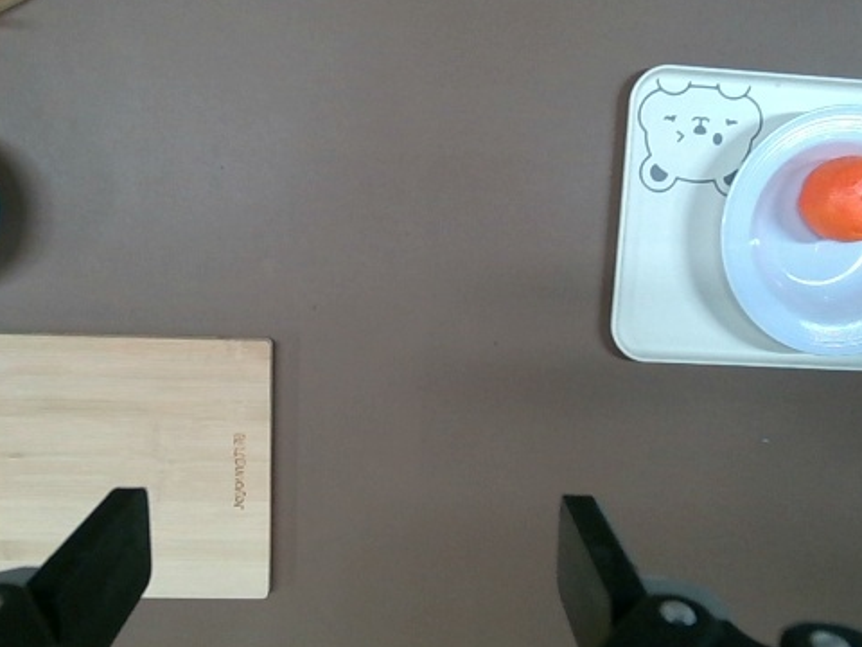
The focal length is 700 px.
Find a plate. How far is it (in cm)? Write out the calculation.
Pixel: (821, 297)
Endpoints: (839, 108), (839, 354)
Size in the image = 354 − 108 = 246 px
Physical size ≈ 22.6 cm
Distance = focal length × physical size / size in the image = 700 × 22.6 / 246 = 64.3 cm
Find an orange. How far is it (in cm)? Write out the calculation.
Pixel: (850, 198)
Endpoints: (848, 157), (848, 241)
Size in the image = 241 − 157 = 84 px
Physical size ≈ 7.3 cm
Distance = focal length × physical size / size in the image = 700 × 7.3 / 84 = 60.8 cm
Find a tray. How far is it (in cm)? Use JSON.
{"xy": [677, 311], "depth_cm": 63.6}
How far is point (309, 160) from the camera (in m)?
0.61
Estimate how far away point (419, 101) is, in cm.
61.4
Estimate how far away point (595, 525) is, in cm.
13.4
